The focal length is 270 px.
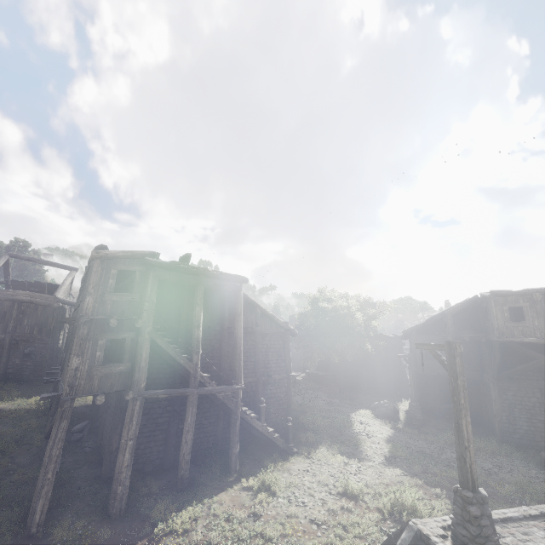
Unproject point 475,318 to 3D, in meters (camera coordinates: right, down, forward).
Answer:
(16.11, 3.68, 21.61)

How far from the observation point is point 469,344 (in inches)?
846

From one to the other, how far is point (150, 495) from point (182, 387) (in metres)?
4.36

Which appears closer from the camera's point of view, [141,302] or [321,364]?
[141,302]

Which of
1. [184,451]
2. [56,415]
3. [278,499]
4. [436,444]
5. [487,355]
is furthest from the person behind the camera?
[487,355]

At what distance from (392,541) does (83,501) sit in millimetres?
10742

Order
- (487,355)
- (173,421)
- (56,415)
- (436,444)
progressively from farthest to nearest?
(487,355) → (436,444) → (173,421) → (56,415)

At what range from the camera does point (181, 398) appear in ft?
45.5

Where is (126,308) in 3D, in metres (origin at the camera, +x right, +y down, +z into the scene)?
(-6.10, 1.51, 11.39)

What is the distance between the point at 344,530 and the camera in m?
9.16

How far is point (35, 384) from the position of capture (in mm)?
18703

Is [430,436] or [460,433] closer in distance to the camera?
[460,433]

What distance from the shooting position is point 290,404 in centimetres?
1772

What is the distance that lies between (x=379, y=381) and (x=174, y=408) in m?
24.9

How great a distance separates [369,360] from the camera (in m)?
36.2

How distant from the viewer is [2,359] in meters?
18.5

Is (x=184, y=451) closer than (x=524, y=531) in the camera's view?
No

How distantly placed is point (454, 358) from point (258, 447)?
40.3 feet

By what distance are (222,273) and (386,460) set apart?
1320cm

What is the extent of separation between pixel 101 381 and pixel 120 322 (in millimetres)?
2247

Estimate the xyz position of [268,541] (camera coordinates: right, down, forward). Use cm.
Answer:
(-12, 847, 859)

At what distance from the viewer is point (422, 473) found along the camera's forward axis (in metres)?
13.2

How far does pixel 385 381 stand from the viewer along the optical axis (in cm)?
3027
